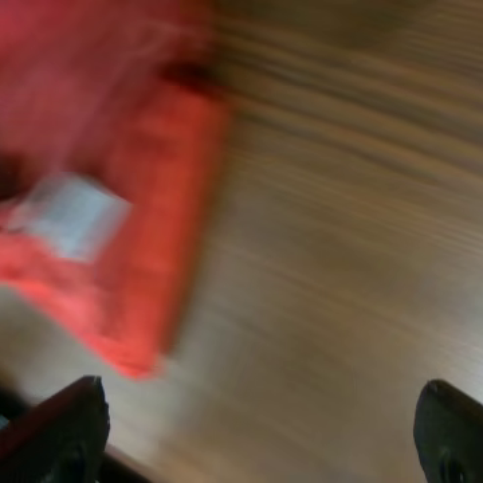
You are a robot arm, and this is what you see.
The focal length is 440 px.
[request] With depth held fixed, what translation aligns the gripper with the red cloth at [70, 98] (centimeters)? Roughly is fine. Use signs: + is left and down.
[reply] [+9, -5]
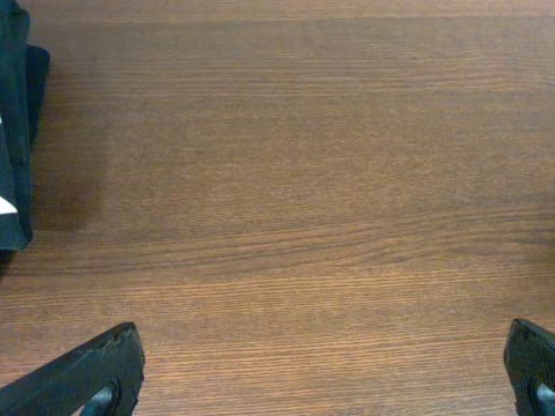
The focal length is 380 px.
[request] With depth held fixed, what translation aligns the gripper with the fabric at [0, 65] (centimeters)? Roughly is fine. Use signs: + is left and down.
[reply] [+25, -5]
